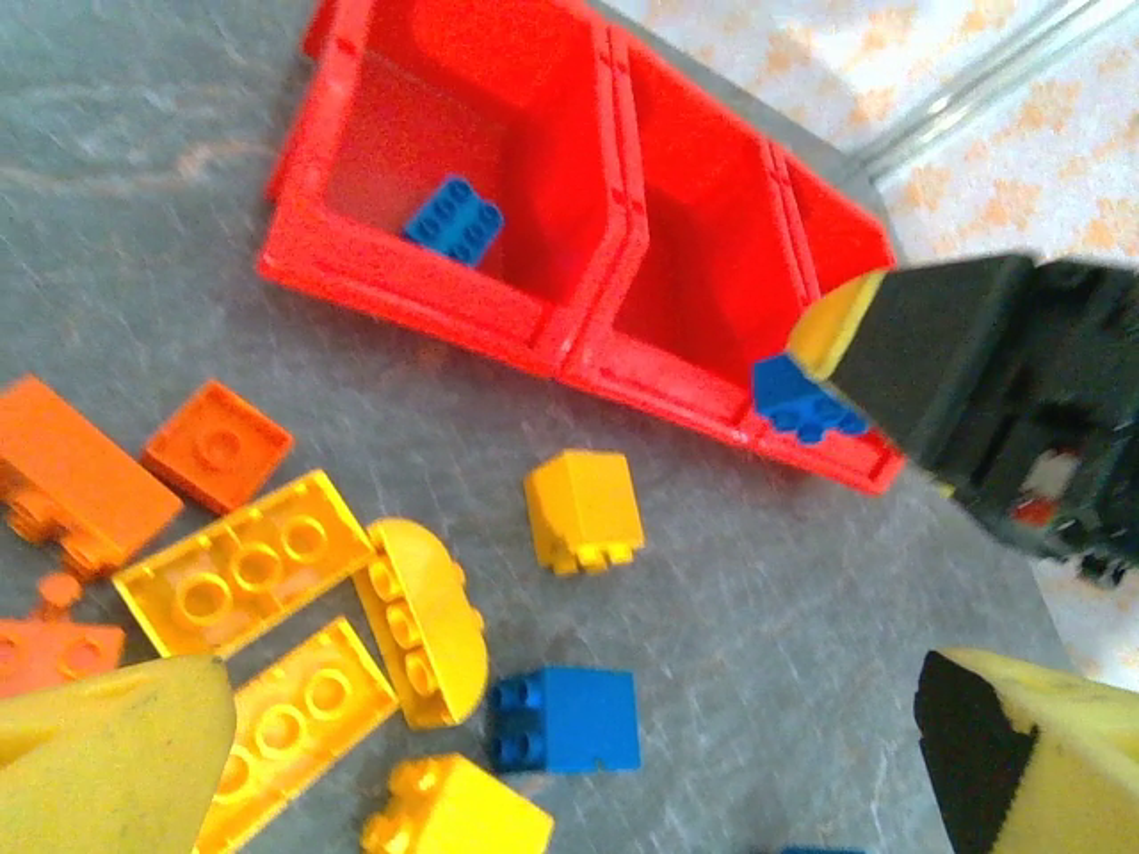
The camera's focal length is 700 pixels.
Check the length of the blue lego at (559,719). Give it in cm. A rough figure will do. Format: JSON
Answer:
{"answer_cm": 5}
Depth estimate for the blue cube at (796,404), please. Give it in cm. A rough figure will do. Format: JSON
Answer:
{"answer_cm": 23}
